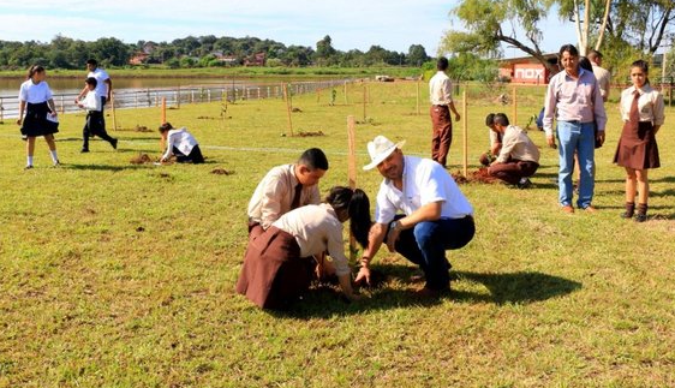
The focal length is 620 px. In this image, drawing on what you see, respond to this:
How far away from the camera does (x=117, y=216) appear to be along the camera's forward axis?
23.9 feet

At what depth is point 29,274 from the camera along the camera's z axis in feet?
17.1

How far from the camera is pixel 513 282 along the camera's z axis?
16.5ft

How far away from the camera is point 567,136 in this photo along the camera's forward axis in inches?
285

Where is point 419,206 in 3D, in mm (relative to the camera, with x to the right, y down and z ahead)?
(583, 85, 4372)

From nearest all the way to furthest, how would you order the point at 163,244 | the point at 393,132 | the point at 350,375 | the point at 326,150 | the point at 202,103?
1. the point at 350,375
2. the point at 163,244
3. the point at 326,150
4. the point at 393,132
5. the point at 202,103

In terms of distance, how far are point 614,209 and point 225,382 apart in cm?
571

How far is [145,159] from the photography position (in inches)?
442

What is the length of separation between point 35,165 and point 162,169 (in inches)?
91.5

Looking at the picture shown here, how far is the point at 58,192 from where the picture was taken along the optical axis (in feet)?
27.9

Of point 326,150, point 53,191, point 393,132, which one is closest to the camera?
point 53,191

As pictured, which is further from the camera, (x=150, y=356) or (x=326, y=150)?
(x=326, y=150)

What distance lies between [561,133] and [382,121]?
47.6 ft

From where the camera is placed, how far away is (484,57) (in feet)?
129

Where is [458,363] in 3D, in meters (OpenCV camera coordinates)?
(0.72, 1.02, 3.69)

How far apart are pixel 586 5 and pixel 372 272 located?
1665 centimetres

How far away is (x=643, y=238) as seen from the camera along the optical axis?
20.5ft

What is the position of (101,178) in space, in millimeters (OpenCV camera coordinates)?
(-3697, -244, 9696)

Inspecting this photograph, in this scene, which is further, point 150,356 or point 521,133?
point 521,133

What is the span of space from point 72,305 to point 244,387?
1.85m

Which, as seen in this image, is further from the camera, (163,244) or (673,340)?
(163,244)

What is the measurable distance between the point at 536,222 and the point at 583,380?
360 centimetres

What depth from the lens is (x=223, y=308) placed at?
14.9 ft
